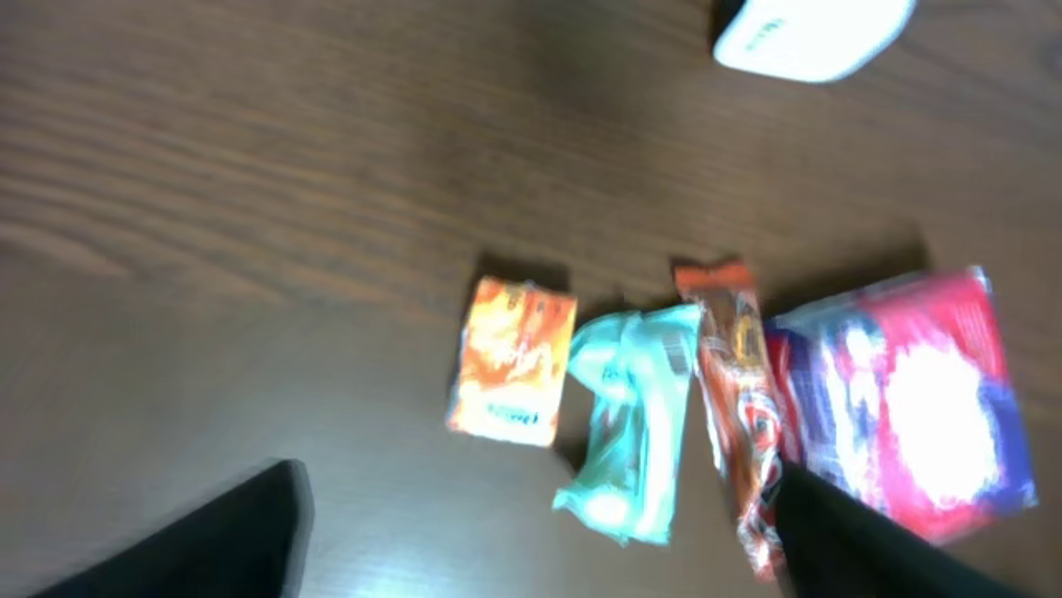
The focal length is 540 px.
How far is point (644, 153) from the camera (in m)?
0.312
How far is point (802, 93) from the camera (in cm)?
33.5
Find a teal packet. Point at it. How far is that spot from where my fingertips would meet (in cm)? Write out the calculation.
Where the fingertips would meet: at (529, 490), depth ≈ 9.5 cm
Teal packet: at (633, 362), depth ≈ 26.3 cm
Forward = object depth − fingertip depth = 26.3 − 9.5 = 16.8 cm
Right of the fingertips ≈ 4.9 cm
Down from the fingertips ≈ -0.3 cm
Straight-line distance = √(forward² + right² + down²) = √(16.8² + 4.9² + (-0.3)²) = 17.5 cm
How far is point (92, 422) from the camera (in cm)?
25.1
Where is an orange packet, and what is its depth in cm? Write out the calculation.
Position in the image: (521, 316)
Opposite edges: (499, 440), (527, 284)
Apparent span = √((527 − 499)² + (440 − 284)²) = 158 px
Real span ≈ 7.6 cm
Distance from the camera = focal length × real span / apparent span = 540 × 7.6 / 158 = 26.0 cm
